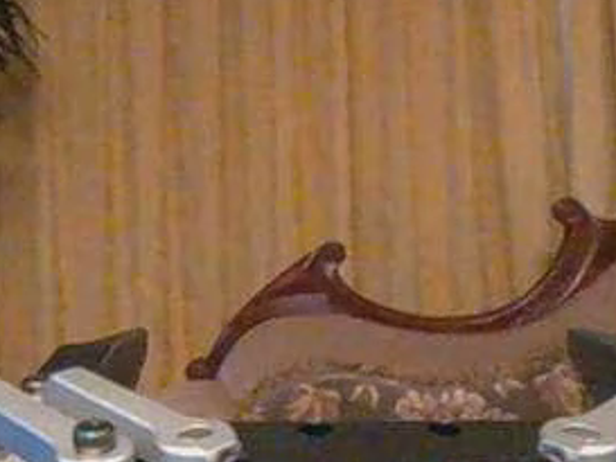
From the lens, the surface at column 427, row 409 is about 183 cm away.
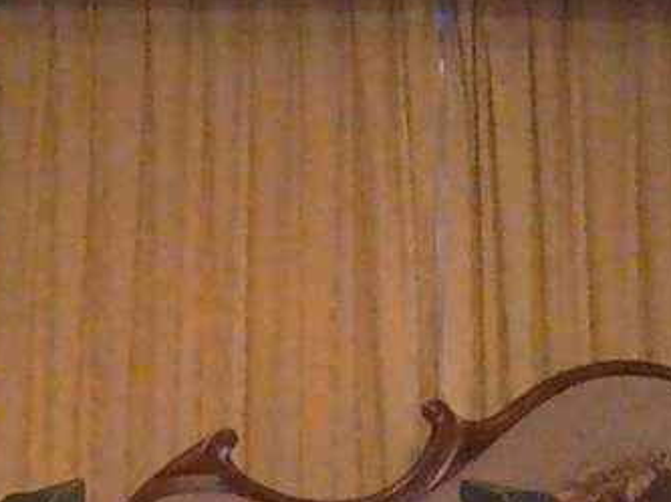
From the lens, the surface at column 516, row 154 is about 282 cm away.
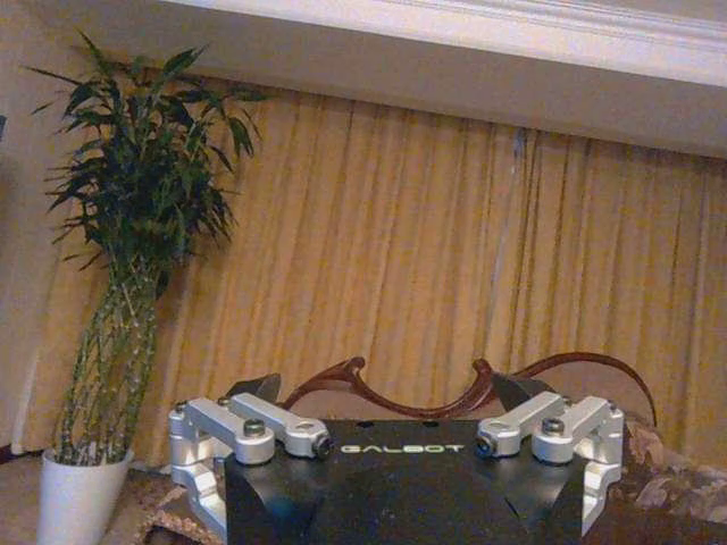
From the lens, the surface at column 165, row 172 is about 188 cm away.
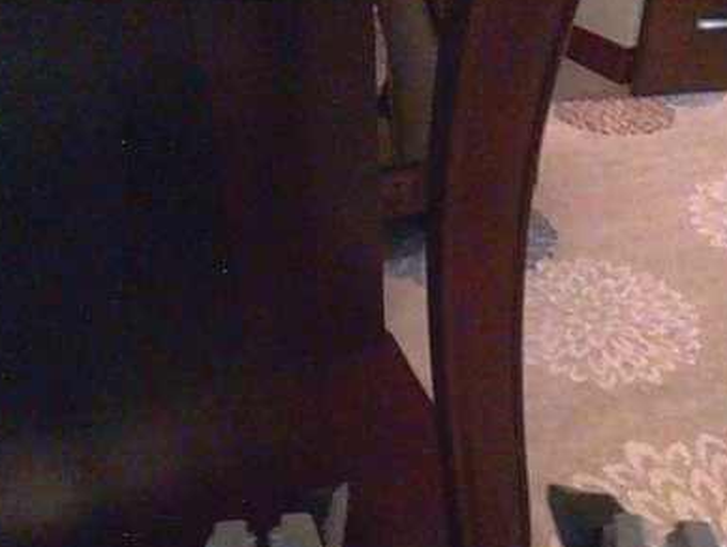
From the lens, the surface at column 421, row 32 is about 112 cm away.
